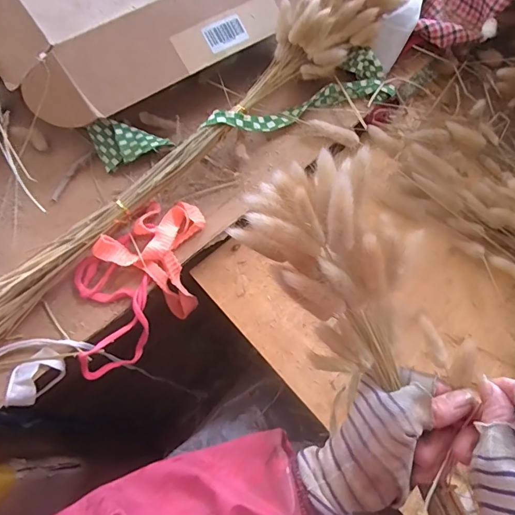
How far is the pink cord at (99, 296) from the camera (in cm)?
41.2
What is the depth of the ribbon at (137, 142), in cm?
47.8
